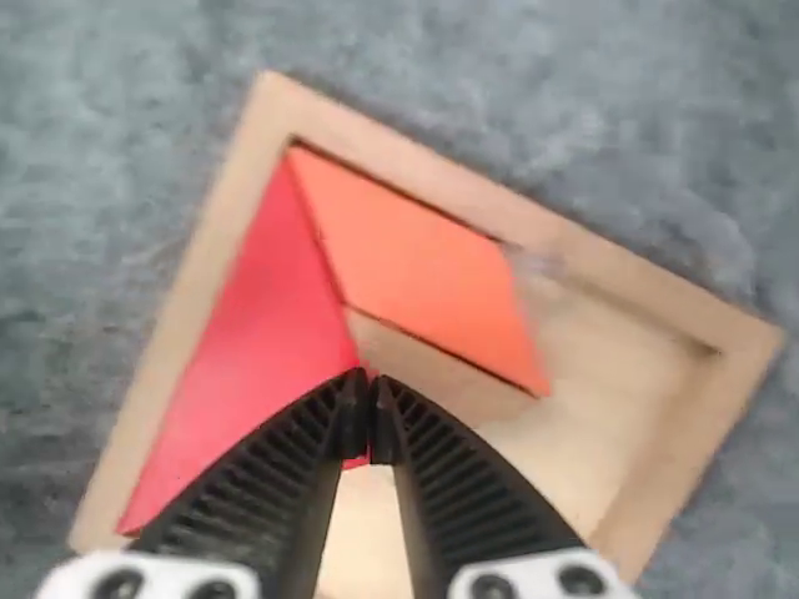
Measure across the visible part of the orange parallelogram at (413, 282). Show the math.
Physical size ≈ 2.7 cm
Edge pixels: (393, 325), (445, 217)
Apparent size = √((445 - 393)² + (325 - 217)²) = 120 px
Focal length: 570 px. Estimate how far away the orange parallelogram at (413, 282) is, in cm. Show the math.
Distance = focal length · physical size / apparent size = 570 · 2.7 / 120 = 12.8 cm
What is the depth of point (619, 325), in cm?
13.1
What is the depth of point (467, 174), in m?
0.122
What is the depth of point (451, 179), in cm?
12.2
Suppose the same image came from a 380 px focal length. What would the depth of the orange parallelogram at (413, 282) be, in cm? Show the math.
Distance = focal length · physical size / apparent size = 380 · 2.7 / 120 = 8.6 cm
